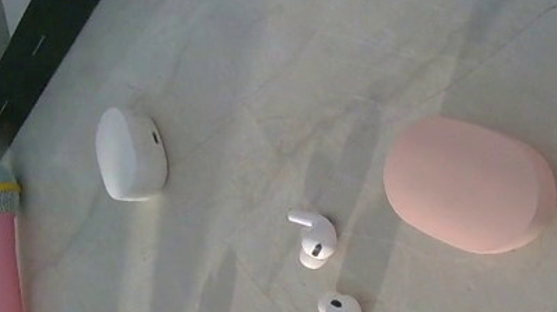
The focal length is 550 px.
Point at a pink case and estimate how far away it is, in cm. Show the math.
Pixel: (471, 186)
Edges: (388, 154), (550, 219)
Size in the image = √((550 - 388)² + (219 - 154)²) = 175 px
Real size ≈ 6.0 cm
Depth = focal length × real size / size in the image = 550 × 6.0 / 175 = 18.9 cm
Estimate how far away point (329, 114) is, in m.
0.251
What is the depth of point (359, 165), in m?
0.240
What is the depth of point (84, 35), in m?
0.405
